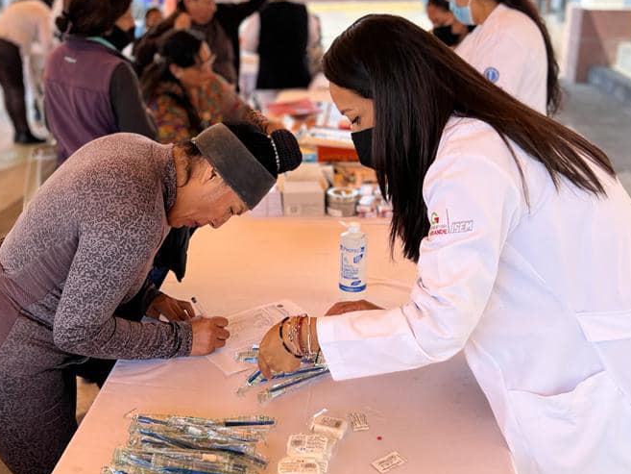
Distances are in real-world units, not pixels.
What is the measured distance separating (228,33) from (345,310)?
2.98 m

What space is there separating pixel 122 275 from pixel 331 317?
40 centimetres

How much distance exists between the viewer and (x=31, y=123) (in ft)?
23.1

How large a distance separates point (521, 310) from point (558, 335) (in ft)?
0.24

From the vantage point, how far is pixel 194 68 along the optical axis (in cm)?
297

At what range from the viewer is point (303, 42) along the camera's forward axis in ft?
15.0

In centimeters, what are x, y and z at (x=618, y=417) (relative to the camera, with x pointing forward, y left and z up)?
(127, -53, -32)

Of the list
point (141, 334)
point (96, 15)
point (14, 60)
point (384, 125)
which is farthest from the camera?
point (14, 60)

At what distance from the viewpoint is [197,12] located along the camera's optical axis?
151 inches

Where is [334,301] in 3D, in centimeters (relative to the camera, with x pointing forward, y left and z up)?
(184, -5, -17)

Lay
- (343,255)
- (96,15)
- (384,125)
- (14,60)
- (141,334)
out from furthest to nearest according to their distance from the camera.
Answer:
(14,60)
(96,15)
(343,255)
(141,334)
(384,125)

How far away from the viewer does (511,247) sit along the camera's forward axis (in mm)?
1211

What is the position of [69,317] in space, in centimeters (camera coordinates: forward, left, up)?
(130, 46, -15)

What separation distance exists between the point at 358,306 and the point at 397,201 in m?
0.36

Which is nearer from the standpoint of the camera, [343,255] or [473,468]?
[473,468]

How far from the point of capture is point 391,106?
118 centimetres

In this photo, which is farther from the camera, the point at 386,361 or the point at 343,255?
the point at 343,255

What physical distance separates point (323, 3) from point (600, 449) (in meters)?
21.0

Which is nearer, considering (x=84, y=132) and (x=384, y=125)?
(x=384, y=125)

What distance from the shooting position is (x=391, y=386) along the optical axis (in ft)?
4.89

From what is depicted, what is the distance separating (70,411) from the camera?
1.60 meters

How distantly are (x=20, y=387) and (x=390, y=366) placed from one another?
0.77 m

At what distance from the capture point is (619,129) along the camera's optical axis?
6.44 meters
